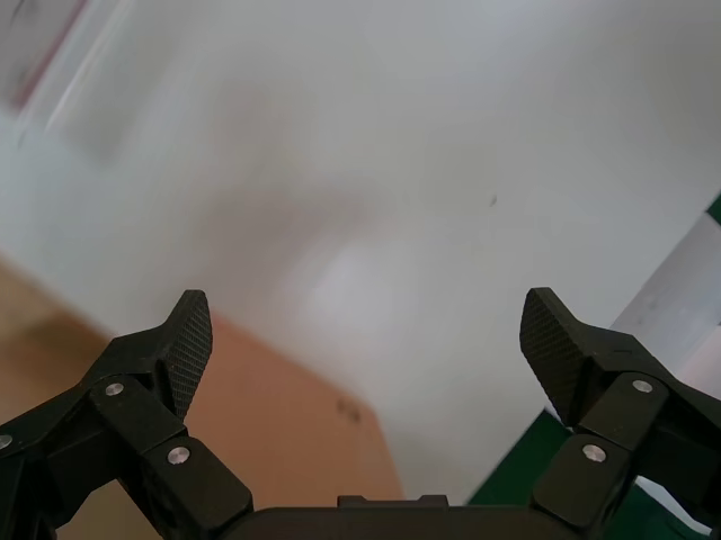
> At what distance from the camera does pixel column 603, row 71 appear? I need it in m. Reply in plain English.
Along the camera's viewing axis, pixel column 603, row 71 is 0.453 m out.
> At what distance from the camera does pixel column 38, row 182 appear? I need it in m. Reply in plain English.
Along the camera's viewing axis, pixel column 38, row 182 is 0.365 m out.
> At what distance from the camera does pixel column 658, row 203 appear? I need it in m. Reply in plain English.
Along the camera's viewing axis, pixel column 658, row 203 is 0.494 m out.
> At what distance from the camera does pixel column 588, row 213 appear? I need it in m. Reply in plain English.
Along the camera's viewing axis, pixel column 588, row 213 is 0.478 m out.
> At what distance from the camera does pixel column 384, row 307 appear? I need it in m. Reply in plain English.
Along the camera's viewing axis, pixel column 384, row 307 is 0.451 m out.
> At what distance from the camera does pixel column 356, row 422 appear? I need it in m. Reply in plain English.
Along the camera's viewing axis, pixel column 356, row 422 is 0.472 m out.
